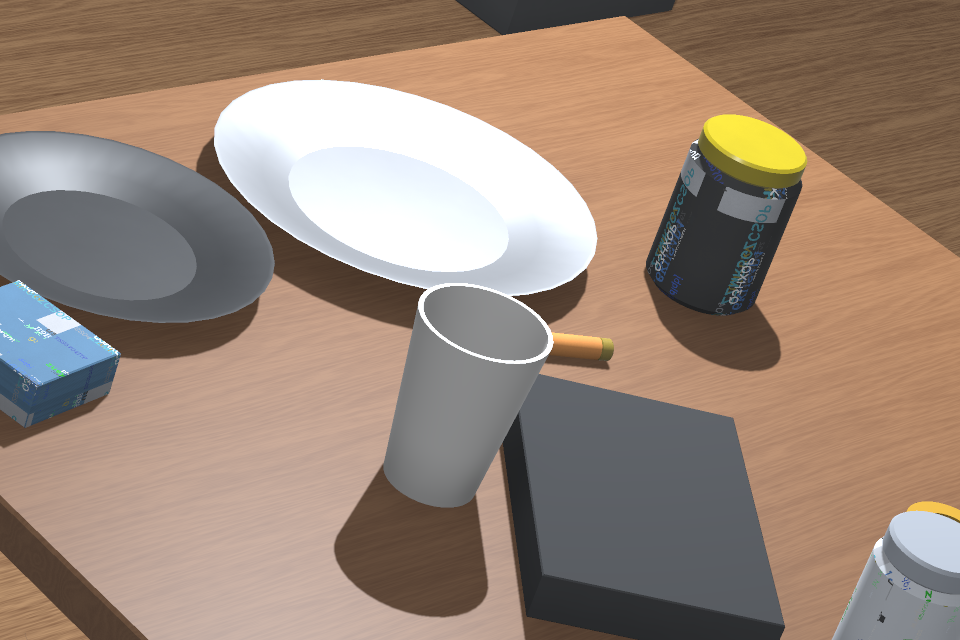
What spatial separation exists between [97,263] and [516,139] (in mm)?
428

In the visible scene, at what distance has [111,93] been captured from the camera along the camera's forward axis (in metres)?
3.975

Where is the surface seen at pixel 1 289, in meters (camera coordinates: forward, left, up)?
(1.855, 0.277, 0.018)

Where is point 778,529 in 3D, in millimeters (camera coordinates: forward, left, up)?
(1953, -182, -128)

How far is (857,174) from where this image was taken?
174.86 inches

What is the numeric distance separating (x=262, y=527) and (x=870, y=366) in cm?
54.6

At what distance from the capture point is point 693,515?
1.877m

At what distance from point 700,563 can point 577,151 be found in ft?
1.766

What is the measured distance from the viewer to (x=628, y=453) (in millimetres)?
1914

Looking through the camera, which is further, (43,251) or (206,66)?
(206,66)

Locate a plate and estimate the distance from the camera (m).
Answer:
(404, 187), 2.168 m

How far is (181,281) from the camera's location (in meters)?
1.975

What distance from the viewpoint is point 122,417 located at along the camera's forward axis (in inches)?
72.31

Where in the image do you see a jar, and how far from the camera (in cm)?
(727, 215), 211.2 cm

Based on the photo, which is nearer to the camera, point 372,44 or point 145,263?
point 145,263

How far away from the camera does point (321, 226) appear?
208.8 centimetres

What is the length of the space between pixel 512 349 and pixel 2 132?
0.411 metres

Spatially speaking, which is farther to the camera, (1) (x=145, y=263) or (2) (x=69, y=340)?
(1) (x=145, y=263)

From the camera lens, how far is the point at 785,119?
4.522 metres
